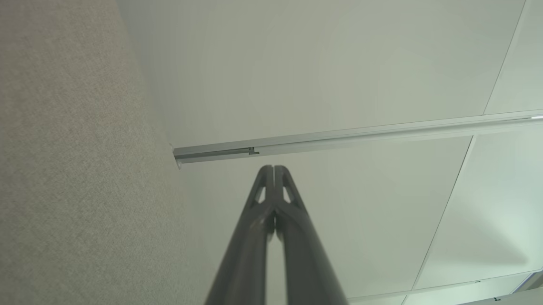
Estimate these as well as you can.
Q: Need depth of the spot at <175, 211> from the camera. I need it in millimeters.
A: 384 millimetres
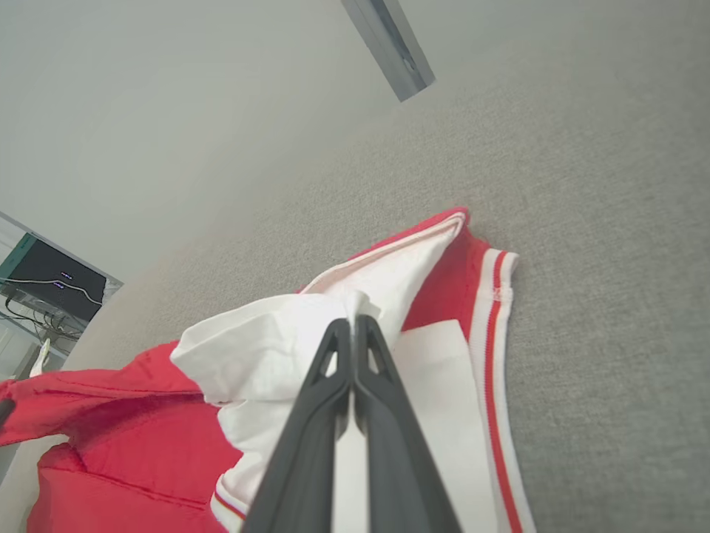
Q: Need depth of the spot at <276, 406> from the camera. I need it in millimeters.
A: 168 millimetres
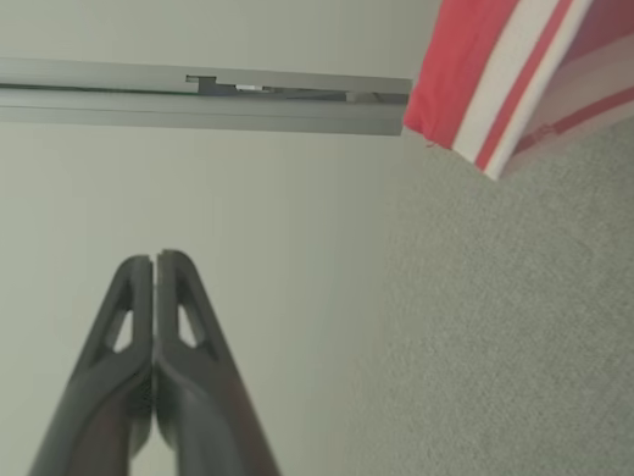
Q: Need depth of the spot at <271, 302> from the camera. I need it in millimeters.
A: 844 millimetres
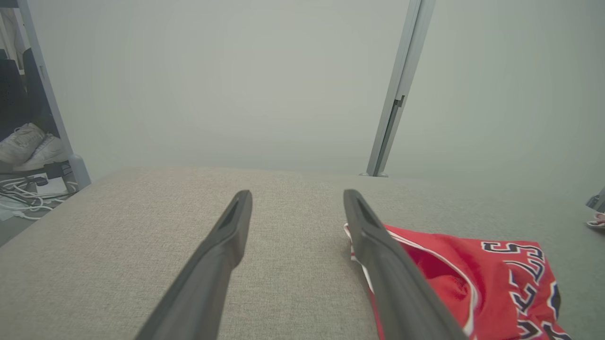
Q: Need depth of the spot at <379, 62> from the camera. I need it in millimeters.
A: 651 millimetres
